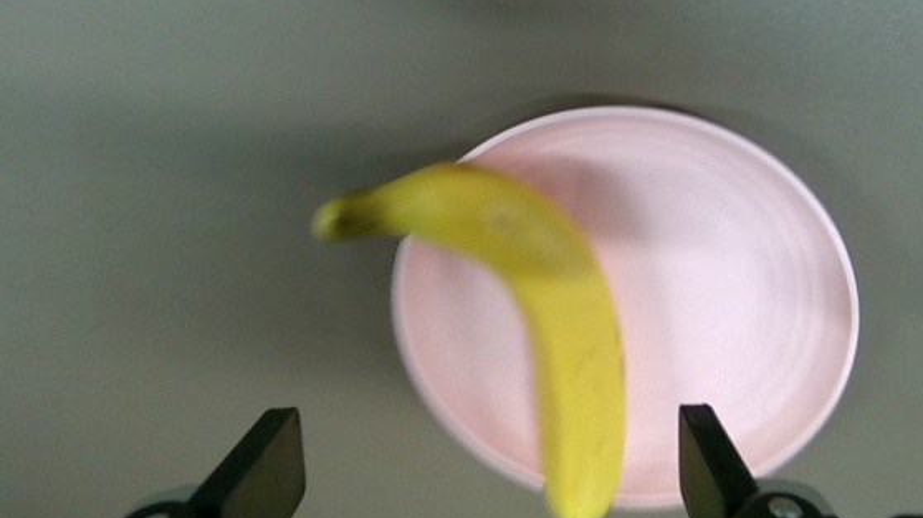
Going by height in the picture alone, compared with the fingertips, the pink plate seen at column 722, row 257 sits higher.
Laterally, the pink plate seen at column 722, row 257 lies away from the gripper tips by 0.091 metres to the right.
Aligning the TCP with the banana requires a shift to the left.
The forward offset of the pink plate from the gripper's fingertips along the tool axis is 0.107 metres.
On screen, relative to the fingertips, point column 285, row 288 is higher.
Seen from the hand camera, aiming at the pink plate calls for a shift up.
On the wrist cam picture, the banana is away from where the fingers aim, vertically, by 0.042 metres up.
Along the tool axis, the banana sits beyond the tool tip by 0.083 metres.
